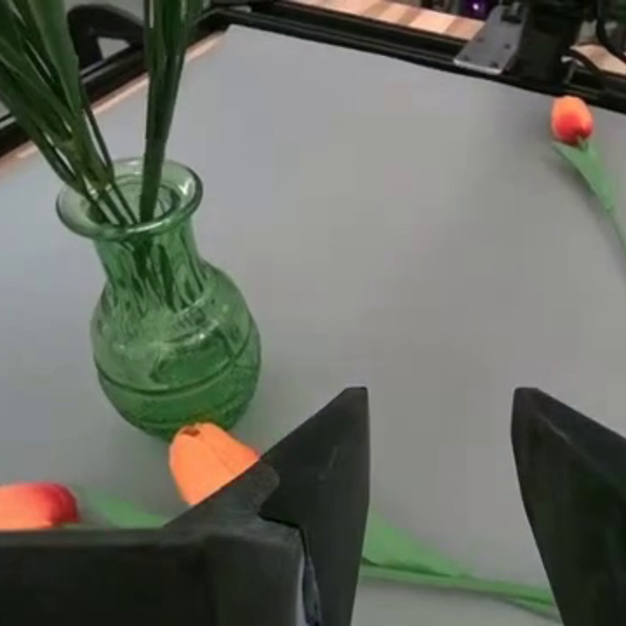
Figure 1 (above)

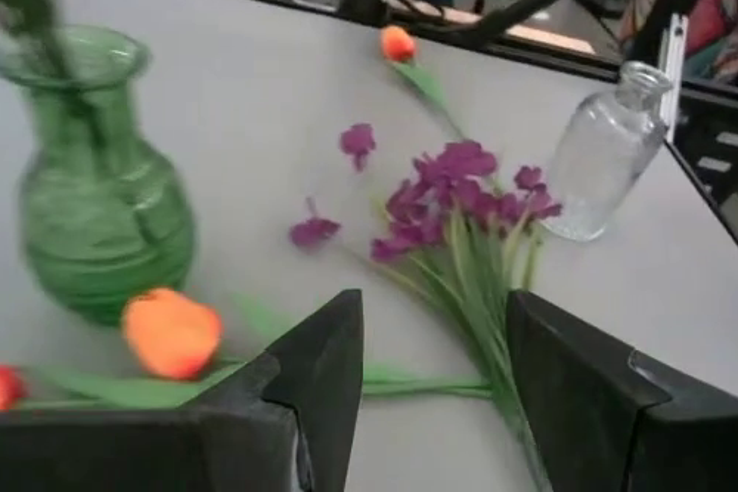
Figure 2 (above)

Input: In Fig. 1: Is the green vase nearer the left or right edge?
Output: Left.
